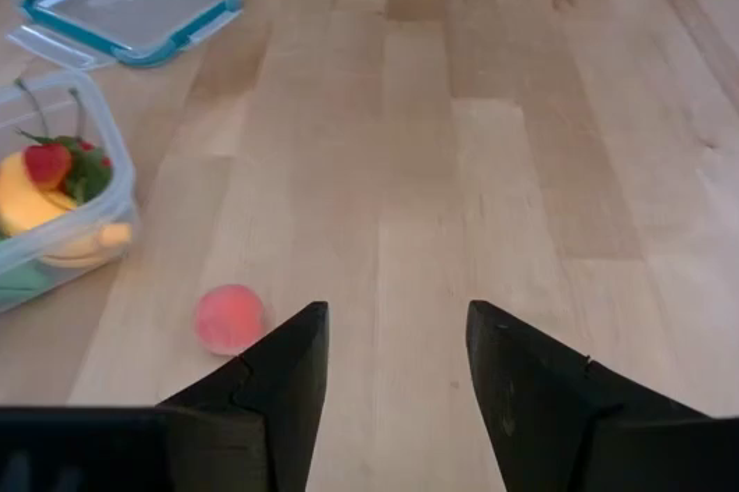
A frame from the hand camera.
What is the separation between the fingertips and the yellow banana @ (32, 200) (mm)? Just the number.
218

